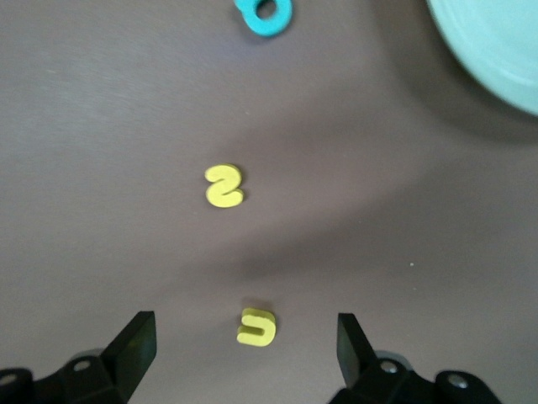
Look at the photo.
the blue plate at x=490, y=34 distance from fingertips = 191 millimeters
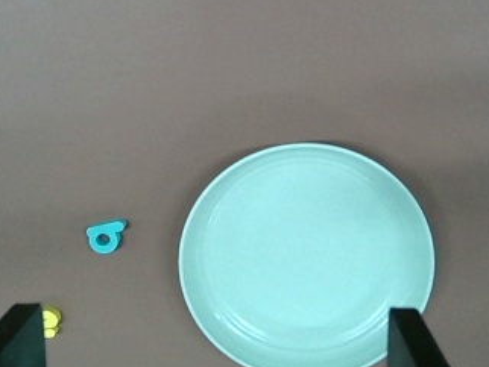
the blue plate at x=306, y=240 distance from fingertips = 319 millimeters
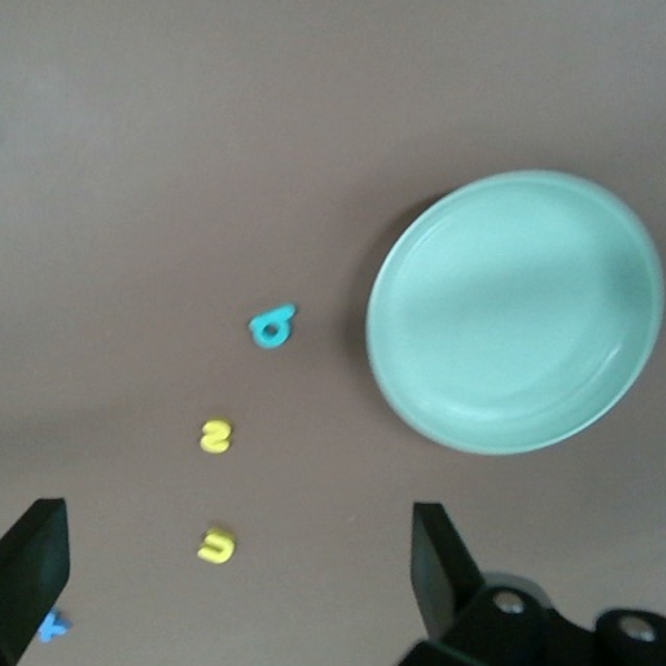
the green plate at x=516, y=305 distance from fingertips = 317 millimeters
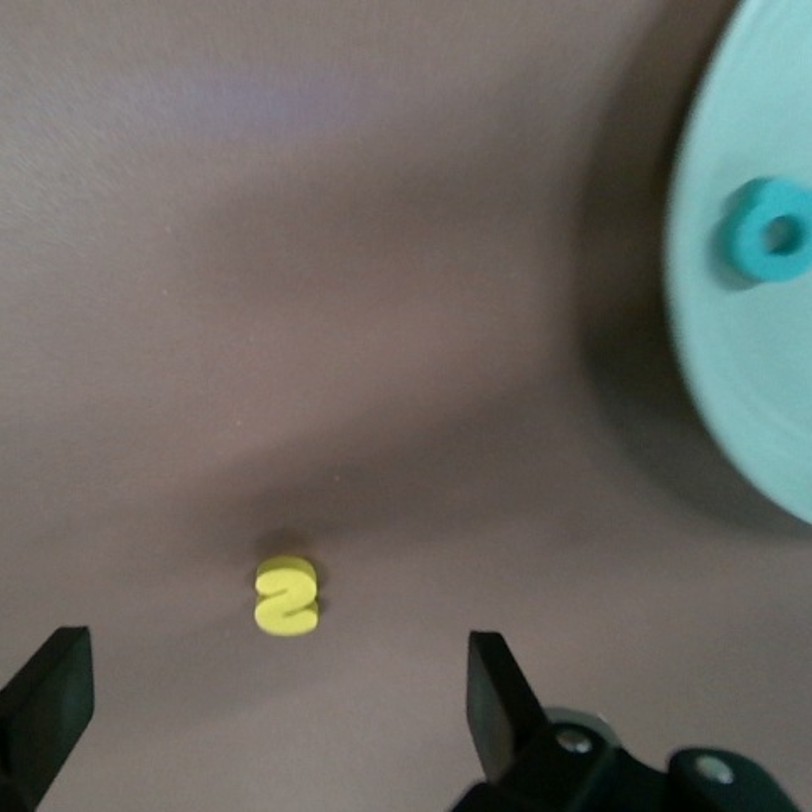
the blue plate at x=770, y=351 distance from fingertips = 158 millimeters
